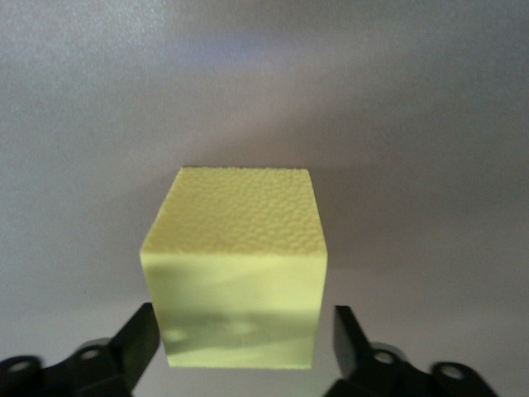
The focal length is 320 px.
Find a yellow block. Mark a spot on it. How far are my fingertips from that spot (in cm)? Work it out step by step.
Where the fingertips would meet: pixel (246, 323), depth: about 16.4 cm
Yellow block: pixel (234, 252), depth: about 10.1 cm
Forward = object depth - fingertip depth = 10.1 - 16.4 = -6.3 cm
Right of the fingertips: about 0.0 cm
Down from the fingertips: about -4.6 cm
Total distance = sqrt(forward^2 + right^2 + down^2) = sqrt((-6.3)^2 + 0.0^2 + (-4.6)^2) = 7.8 cm
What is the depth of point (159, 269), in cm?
10.3
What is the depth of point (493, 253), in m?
0.178
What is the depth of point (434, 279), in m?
0.188
